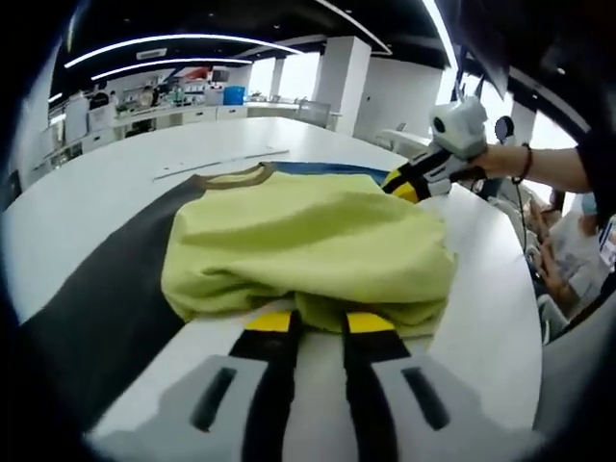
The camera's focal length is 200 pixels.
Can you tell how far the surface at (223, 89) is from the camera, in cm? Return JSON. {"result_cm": 193.4}
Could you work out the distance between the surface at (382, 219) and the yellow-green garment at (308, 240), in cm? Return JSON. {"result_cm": 7.3}
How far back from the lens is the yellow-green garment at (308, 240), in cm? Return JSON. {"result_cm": 17.1}
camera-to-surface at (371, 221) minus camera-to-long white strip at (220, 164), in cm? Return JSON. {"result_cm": -14.4}
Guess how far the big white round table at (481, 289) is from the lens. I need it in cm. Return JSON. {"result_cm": 17.2}
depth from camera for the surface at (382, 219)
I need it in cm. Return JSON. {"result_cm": 18.6}
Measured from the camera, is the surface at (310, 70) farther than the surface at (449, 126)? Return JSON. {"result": true}
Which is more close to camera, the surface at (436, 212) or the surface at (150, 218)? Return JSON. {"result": "surface at (150, 218)"}
